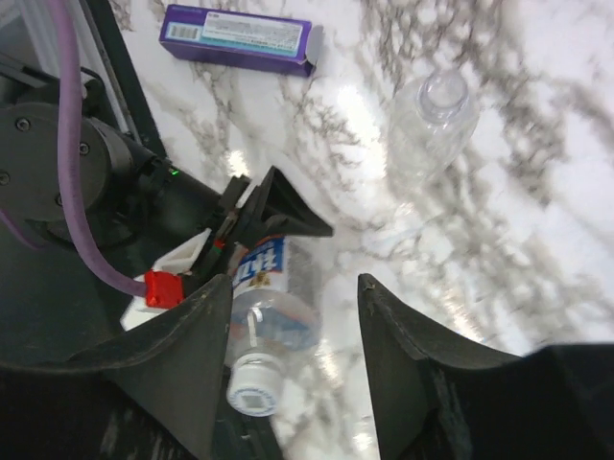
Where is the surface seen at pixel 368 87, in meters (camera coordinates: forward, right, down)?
(0.439, 0.069, -0.169)

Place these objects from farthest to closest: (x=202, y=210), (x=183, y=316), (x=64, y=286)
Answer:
(x=64, y=286), (x=202, y=210), (x=183, y=316)

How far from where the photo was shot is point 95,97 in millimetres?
493

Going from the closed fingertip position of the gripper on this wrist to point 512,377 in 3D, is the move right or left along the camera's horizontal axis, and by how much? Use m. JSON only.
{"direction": "right", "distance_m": 0.029}

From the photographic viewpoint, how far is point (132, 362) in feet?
0.222

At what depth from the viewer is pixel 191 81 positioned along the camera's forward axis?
1.592ft

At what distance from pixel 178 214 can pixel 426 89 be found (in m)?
0.179

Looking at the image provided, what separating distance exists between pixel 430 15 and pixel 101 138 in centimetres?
39.9

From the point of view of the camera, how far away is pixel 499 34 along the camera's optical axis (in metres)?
0.413

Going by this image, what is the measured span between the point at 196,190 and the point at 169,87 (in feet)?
0.971

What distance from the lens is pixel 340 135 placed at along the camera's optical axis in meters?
0.444

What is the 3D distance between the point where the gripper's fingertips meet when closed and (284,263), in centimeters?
10.8

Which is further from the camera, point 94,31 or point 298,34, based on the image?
point 94,31

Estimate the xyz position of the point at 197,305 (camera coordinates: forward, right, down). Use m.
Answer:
(0.108, -0.032, 0.021)

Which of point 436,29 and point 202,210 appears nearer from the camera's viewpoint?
point 202,210

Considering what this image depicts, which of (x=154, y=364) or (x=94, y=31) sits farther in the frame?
(x=94, y=31)

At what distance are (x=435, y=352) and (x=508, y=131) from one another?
1.344ft

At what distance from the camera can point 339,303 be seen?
0.437 m

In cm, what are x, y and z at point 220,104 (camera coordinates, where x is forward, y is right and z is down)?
(47.6, -11.3, -16.1)

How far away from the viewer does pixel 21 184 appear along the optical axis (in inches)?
7.64

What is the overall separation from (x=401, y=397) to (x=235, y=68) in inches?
18.74

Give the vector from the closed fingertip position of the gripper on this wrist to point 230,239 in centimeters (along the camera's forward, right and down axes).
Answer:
(9.0, -4.4, -1.5)

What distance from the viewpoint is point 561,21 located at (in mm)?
401

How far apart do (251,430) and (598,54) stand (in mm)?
573

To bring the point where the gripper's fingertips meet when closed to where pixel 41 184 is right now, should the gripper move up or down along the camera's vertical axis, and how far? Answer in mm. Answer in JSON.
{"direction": "up", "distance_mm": 44}

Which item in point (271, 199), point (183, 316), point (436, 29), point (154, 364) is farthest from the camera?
point (436, 29)

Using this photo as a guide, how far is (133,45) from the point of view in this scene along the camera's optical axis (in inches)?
19.85
